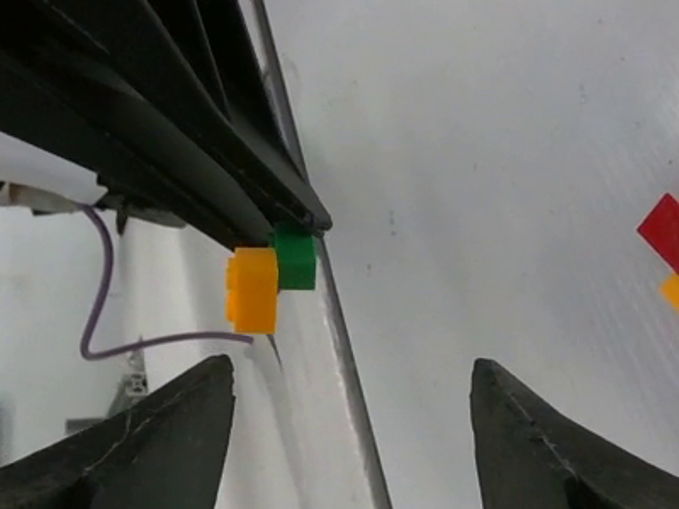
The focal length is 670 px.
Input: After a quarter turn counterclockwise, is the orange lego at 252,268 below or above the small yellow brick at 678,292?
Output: below
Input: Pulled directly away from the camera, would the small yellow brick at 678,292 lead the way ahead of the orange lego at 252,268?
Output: yes
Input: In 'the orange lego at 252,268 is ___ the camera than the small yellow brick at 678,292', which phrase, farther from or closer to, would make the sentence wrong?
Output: farther from
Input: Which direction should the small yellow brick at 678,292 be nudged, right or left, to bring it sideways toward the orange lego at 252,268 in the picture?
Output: left
